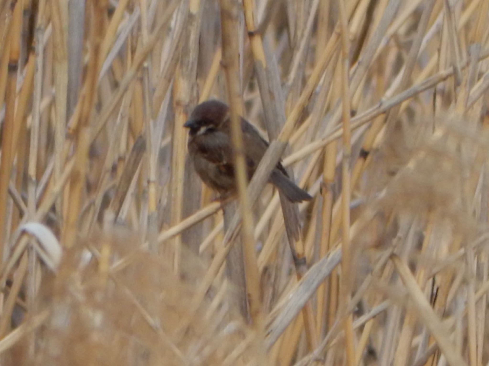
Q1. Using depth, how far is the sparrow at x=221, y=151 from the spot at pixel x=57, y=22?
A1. about 28.6 cm

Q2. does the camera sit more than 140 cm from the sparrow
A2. nope

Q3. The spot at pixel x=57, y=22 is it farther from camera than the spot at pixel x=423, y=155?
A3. yep

